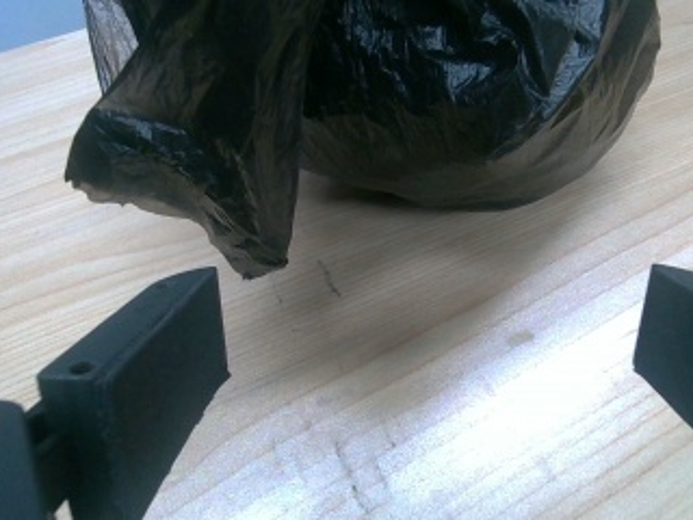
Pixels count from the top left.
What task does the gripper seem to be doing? The open gripper seems to be getting ready to pick up a black plastic bag.
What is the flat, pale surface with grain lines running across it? It is a wooden surface, likely a tabletop.
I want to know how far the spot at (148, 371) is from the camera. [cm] 7.1 centimetres
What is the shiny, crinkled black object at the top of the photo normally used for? Holding trash or carrying things.
